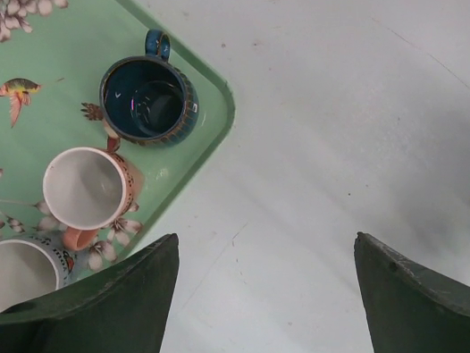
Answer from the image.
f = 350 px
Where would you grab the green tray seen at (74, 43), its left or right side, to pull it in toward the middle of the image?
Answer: right
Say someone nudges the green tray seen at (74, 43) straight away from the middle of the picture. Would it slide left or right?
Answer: left
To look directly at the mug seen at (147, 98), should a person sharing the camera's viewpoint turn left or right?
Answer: left
